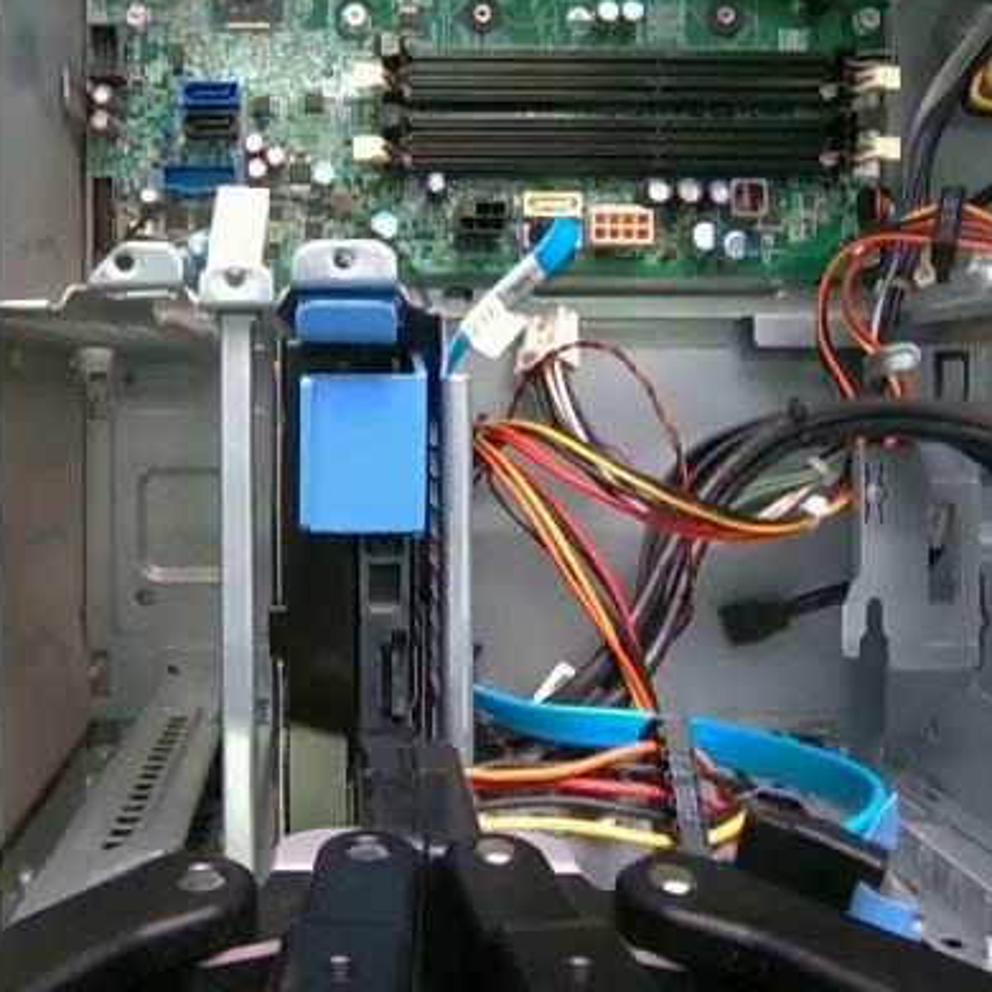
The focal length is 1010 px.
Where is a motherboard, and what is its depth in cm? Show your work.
Location: (415, 1)
Endpoints: (90, 26), (883, 26)
Apparent span = 883 - 90 = 793 px
Real span ≈ 24.1 cm
Depth = focal length × real span / apparent span = 1010 × 24.1 / 793 = 30.7 cm
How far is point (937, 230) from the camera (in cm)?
27.0
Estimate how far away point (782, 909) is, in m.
0.100
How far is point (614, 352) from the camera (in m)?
0.306
